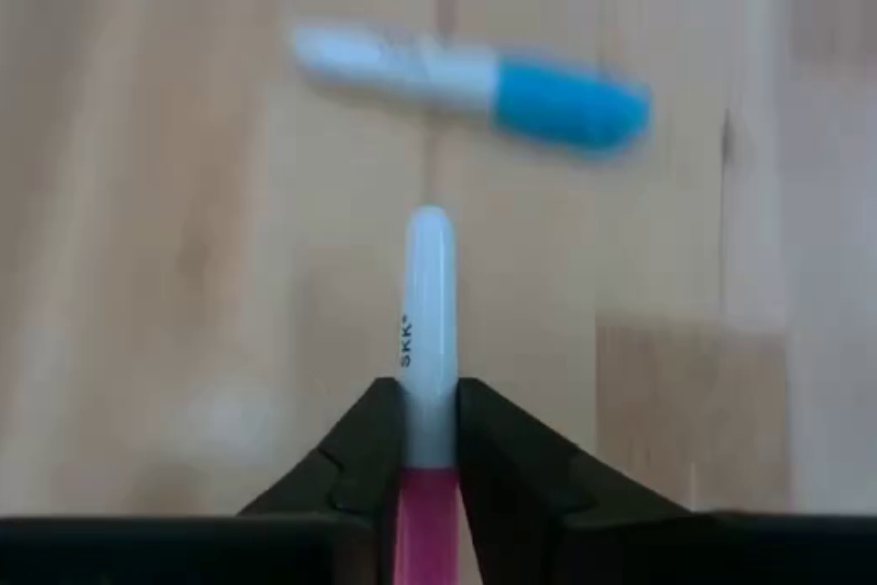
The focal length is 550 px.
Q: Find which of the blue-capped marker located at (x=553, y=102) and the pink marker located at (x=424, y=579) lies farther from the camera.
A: blue-capped marker
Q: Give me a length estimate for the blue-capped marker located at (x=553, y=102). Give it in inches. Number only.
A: 3.6
